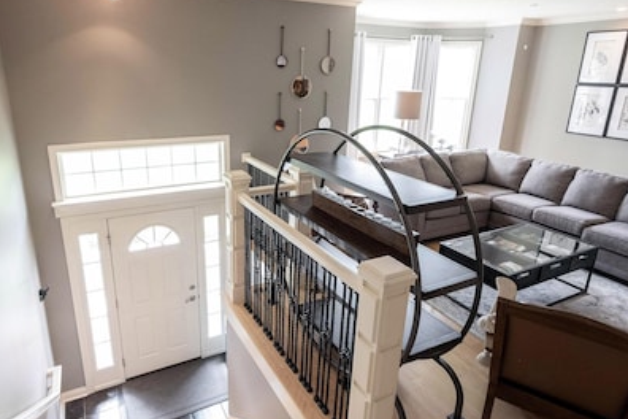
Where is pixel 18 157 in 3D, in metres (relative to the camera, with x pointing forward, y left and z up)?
(3.01, 2.40, 0.42)

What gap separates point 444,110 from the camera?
280 inches

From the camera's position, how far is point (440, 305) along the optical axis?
3.71m

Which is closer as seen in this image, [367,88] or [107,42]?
[107,42]

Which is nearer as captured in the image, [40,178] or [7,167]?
[7,167]

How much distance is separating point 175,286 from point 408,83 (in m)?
4.83

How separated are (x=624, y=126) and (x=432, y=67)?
104 inches

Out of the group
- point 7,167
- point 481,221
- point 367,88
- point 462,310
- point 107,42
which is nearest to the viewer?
point 7,167

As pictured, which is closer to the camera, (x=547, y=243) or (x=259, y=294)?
(x=259, y=294)

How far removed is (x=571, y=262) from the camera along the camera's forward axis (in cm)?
382

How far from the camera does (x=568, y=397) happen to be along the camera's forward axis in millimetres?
1970

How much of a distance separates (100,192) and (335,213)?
8.19ft

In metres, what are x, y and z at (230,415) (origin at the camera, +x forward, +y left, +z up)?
(3.64, 0.77, -1.82)

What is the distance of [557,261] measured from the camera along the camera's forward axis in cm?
368

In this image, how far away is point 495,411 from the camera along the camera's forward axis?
93.5 inches

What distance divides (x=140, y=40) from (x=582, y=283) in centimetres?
482

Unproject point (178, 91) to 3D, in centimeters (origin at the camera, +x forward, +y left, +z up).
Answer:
(359, 128, 111)

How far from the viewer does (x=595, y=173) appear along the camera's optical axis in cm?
505

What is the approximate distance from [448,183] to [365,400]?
167 inches

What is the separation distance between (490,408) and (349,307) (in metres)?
0.94

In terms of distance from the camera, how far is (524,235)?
4.37 metres

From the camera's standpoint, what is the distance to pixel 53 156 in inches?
127

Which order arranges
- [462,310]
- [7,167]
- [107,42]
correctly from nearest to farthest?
[7,167] < [107,42] < [462,310]
